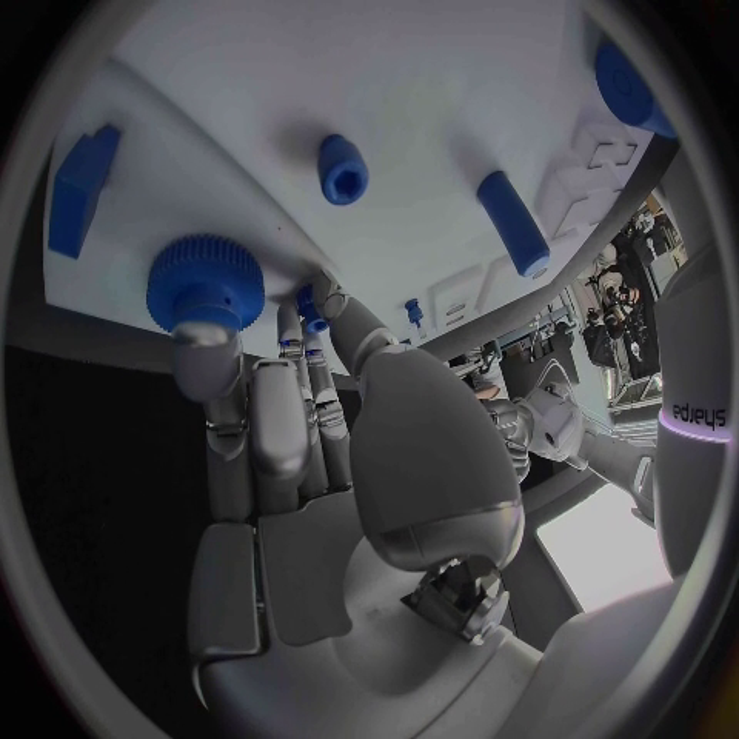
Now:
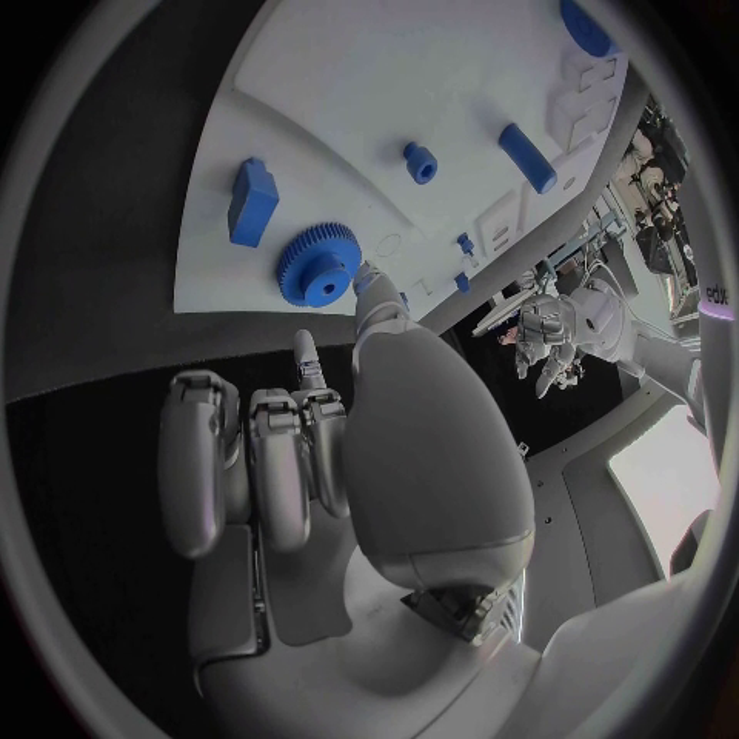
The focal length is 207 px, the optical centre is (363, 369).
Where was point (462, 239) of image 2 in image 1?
[411, 305]
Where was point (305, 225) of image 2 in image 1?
[183, 233]
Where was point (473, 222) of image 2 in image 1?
[427, 289]
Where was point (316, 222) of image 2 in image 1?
[199, 232]
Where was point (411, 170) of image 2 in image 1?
[321, 173]
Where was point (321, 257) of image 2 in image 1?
[198, 283]
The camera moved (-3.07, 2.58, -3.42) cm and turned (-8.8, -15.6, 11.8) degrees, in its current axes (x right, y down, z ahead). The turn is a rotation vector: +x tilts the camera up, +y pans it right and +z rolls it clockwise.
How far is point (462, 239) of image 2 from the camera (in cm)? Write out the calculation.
Same point in image 1: (411, 305)
Lens distortion: too large to triangulate
Estimated depth ≈ 19.3 cm
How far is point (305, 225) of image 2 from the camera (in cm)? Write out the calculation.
Same point in image 1: (183, 233)
Lens distortion: too large to triangulate
Estimated depth ≈ 10.6 cm
